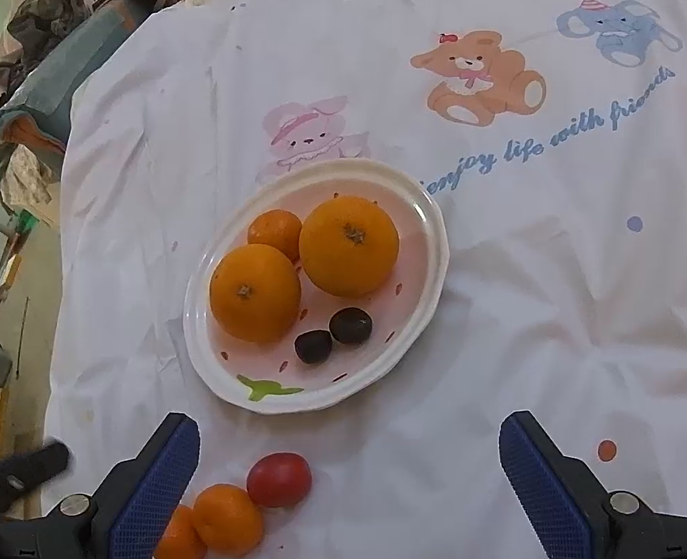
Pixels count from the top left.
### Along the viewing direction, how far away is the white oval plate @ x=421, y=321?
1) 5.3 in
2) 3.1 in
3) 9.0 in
3

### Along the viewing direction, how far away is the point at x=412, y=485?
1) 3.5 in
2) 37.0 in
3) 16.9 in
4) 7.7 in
4

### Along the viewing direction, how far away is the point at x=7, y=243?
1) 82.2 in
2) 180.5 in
1

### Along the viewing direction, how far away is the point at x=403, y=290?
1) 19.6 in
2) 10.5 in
2

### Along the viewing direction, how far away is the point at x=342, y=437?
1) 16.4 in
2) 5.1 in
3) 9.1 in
3

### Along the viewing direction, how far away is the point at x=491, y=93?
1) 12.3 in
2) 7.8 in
1

